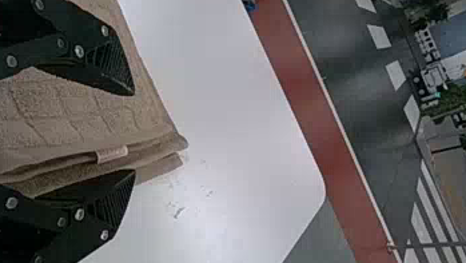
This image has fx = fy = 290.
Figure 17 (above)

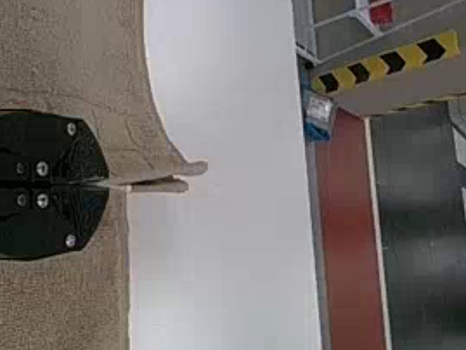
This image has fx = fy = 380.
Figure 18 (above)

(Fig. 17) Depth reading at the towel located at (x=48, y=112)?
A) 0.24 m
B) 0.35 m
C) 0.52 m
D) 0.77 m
A
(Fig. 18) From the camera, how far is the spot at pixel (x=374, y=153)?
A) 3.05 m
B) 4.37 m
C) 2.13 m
A
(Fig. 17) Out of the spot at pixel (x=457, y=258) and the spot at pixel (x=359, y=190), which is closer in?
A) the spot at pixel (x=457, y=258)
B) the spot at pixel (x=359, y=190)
B
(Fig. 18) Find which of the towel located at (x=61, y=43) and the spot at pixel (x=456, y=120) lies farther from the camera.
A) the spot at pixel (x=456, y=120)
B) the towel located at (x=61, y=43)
A
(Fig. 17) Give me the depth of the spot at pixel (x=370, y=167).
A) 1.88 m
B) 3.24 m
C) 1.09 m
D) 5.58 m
B
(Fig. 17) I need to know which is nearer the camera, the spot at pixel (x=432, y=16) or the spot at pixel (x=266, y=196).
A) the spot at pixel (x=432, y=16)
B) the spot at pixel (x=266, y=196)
B
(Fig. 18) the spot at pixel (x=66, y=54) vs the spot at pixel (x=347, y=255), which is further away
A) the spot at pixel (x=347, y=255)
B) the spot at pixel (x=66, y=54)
A
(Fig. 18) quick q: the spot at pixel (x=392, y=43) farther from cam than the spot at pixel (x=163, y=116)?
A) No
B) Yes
B
